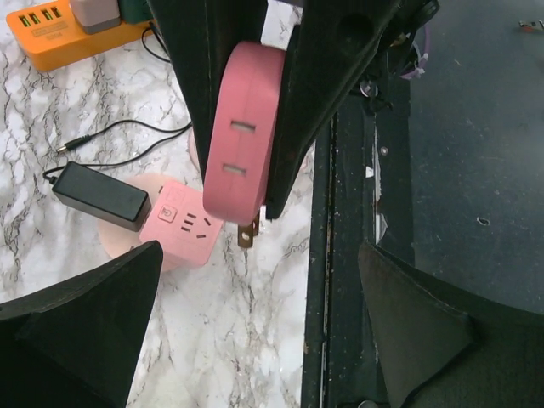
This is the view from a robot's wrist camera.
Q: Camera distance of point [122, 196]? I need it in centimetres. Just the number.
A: 28.4
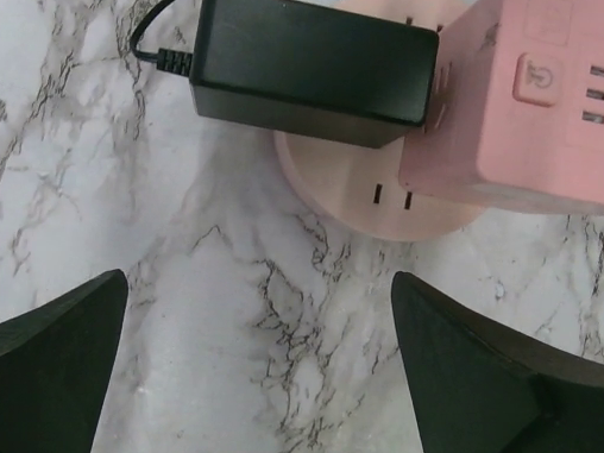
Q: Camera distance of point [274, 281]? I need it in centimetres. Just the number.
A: 20.8
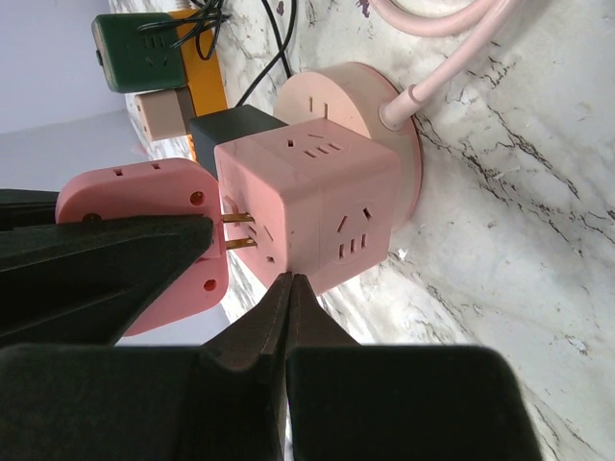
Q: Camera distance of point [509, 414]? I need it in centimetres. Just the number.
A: 3.0
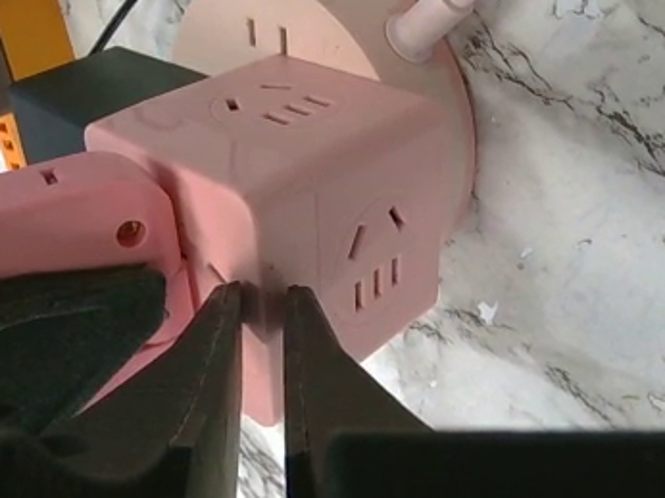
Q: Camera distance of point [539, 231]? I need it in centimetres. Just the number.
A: 20.2
